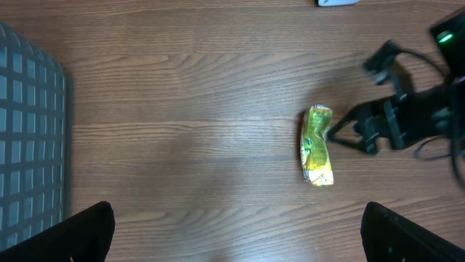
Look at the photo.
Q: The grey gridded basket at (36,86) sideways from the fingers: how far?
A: Left by 27.6 cm.
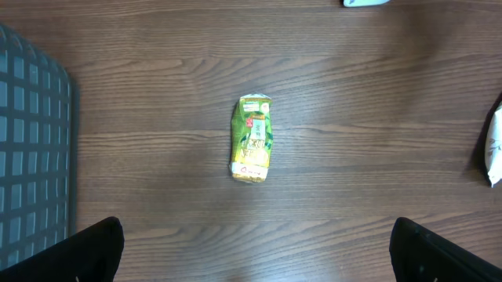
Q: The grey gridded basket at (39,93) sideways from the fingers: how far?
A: Left by 27.6 cm.
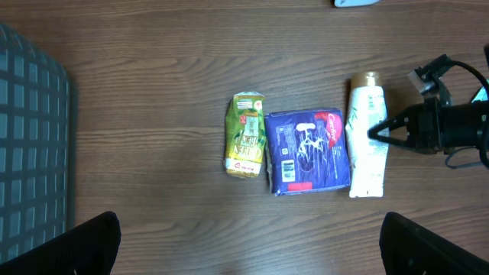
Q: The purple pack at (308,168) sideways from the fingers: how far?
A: Right by 9.6 cm.
